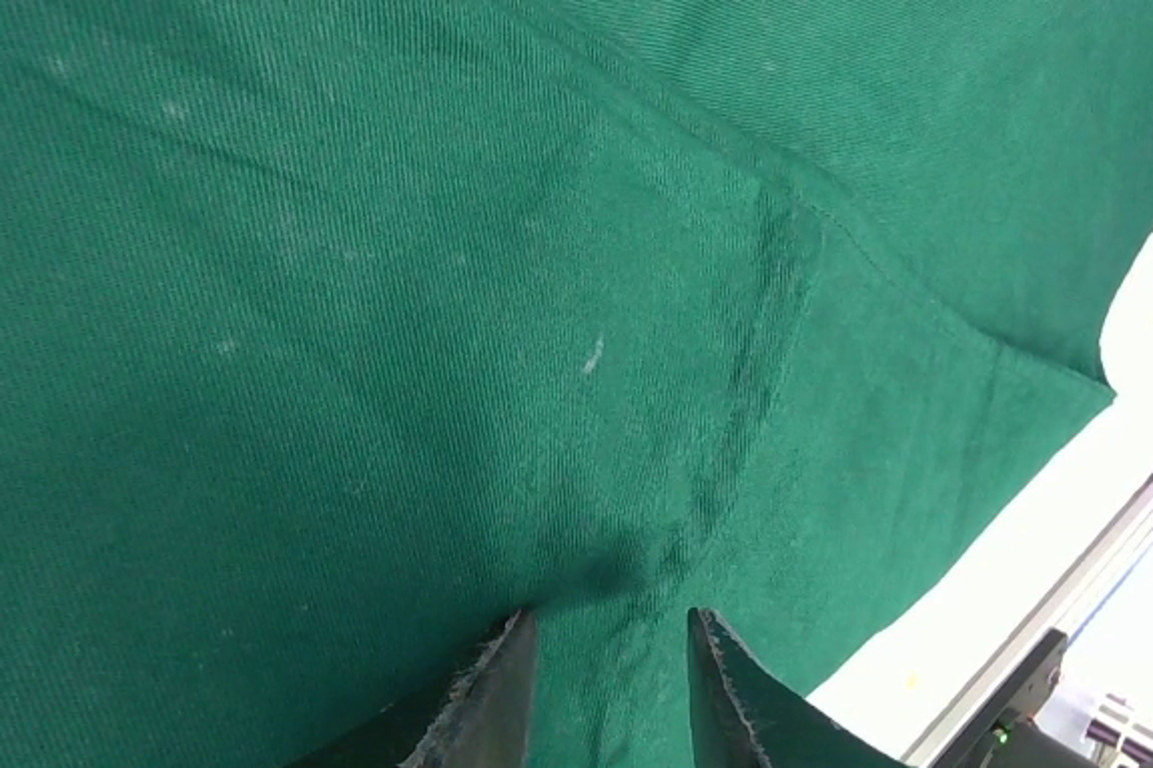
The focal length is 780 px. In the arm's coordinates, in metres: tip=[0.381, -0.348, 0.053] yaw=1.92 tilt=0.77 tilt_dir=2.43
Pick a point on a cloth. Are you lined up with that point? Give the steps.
Cloth: at (426, 319)
Going straight down, the gripper lands at: (549, 569)
Error right in the image: about -0.017 m
Error up in the image: about 0.054 m
Image right, in the arm's axes = (cos(yaw), sin(yaw)) = (cos(1.92), sin(1.92)) = (-0.342, 0.940)
Image up, in the arm's axes = (-sin(yaw), cos(yaw)) = (-0.940, -0.342)
Move = error right * image right + error up * image up = -0.017 * (-0.342, 0.940) + 0.054 * (-0.940, -0.342) = (-0.045, -0.034) m
Goal = tip + move = (0.381, -0.348) + (-0.045, -0.034) = (0.336, -0.382) m
Length of the move = sqrt((-0.045)^2 + (-0.034)^2) = 0.056 m
Lined up (within 0.02 m)? 0.056 >= 0.02, so no
